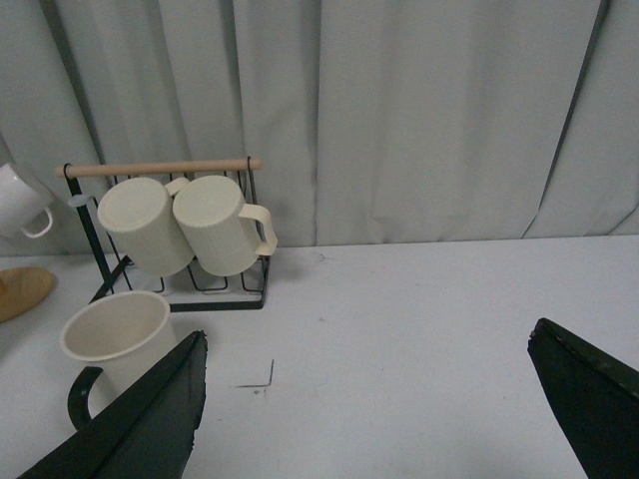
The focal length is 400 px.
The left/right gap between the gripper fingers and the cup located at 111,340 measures 223 mm left.
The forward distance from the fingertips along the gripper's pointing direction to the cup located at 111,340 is 225 mm.
